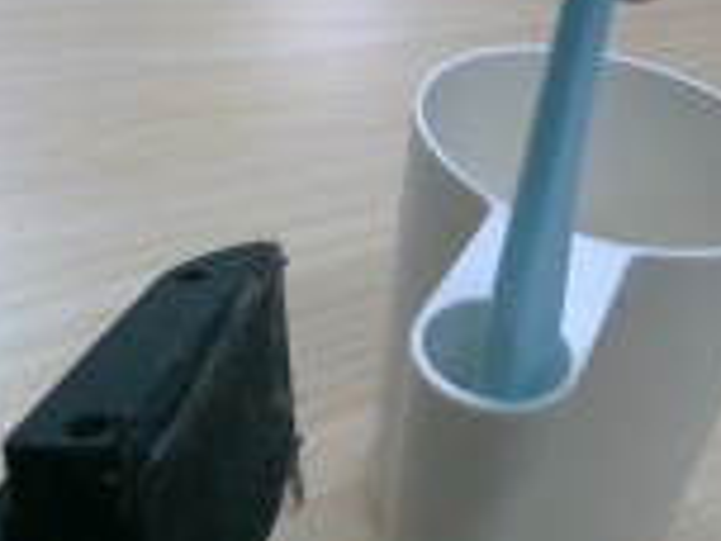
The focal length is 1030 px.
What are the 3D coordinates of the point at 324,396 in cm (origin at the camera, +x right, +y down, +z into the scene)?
(-0.8, 3.1, 26.2)

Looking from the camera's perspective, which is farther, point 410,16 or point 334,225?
point 410,16

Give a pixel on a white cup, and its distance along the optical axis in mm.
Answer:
[647, 325], 161 mm

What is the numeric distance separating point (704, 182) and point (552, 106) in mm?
120

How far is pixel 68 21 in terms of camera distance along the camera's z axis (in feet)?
1.364

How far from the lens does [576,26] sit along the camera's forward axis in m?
0.099

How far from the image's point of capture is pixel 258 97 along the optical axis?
382mm

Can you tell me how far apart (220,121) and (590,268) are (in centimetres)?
24.0

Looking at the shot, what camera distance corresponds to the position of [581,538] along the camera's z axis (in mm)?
198

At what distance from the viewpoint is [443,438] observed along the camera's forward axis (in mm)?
128

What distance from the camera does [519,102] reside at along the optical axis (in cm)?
21.4

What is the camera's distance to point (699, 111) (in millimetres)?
208

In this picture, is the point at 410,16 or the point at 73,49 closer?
the point at 73,49

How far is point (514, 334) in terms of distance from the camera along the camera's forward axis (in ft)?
0.384

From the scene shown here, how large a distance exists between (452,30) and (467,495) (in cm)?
35.2

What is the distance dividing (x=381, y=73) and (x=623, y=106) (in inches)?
8.10

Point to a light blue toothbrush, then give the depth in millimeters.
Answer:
[552, 139], 106 millimeters

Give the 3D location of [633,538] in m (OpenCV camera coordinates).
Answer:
(0.055, 0.054, 0.204)

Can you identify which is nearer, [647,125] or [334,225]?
[647,125]
